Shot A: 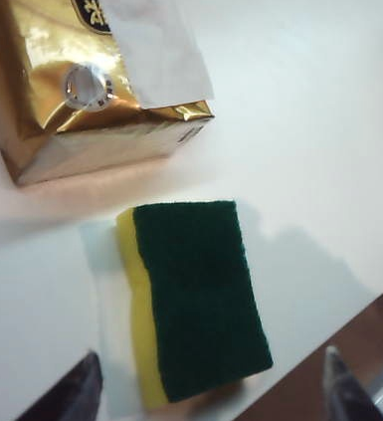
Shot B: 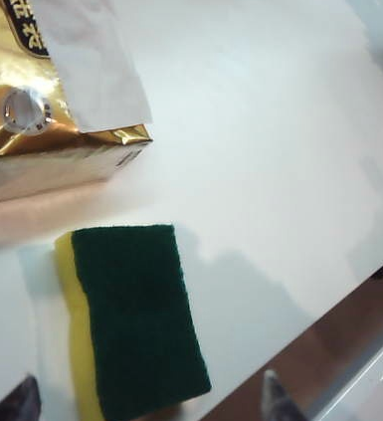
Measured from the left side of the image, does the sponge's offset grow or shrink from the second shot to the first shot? grow
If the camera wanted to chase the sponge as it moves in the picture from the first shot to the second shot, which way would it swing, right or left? left
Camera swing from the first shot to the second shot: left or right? right
